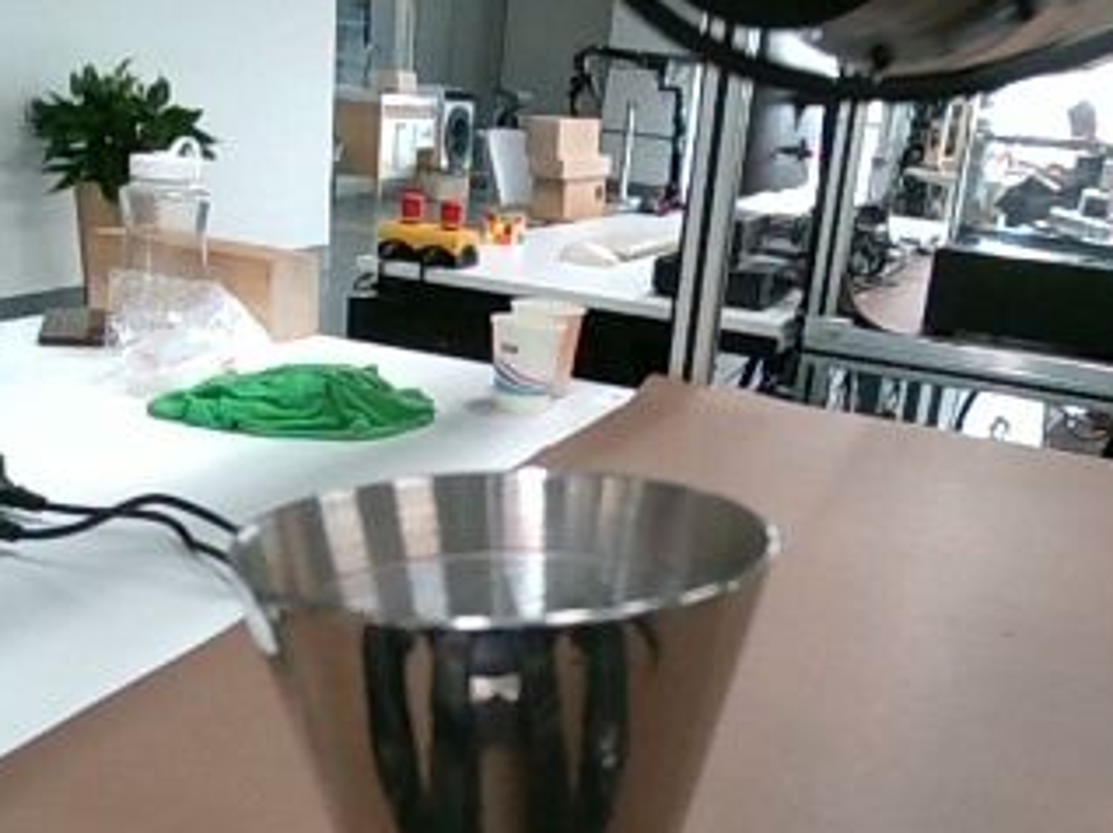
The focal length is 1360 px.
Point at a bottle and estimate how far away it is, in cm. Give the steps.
Pixel: (162, 201)
Endpoints: (120, 206), (208, 206)
Span in the image = 208 - 120 = 88 px
Real span ≈ 8.2 cm
Depth = focal length * real span / span in the image = 1360 * 8.2 / 88 = 126.7 cm
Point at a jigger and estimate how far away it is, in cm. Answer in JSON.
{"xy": [505, 649], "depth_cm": 9.6}
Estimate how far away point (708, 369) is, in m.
1.47
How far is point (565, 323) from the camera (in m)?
1.31
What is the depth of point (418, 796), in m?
0.10
